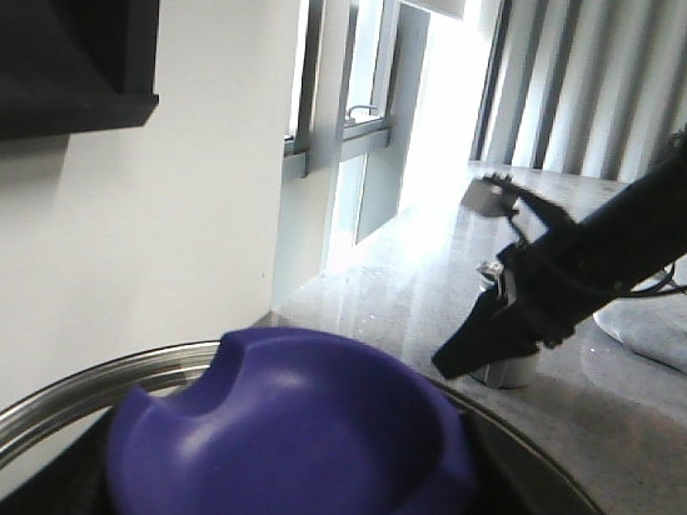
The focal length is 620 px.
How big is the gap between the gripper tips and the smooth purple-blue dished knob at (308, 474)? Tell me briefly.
Around 0.8 in, I'd say.
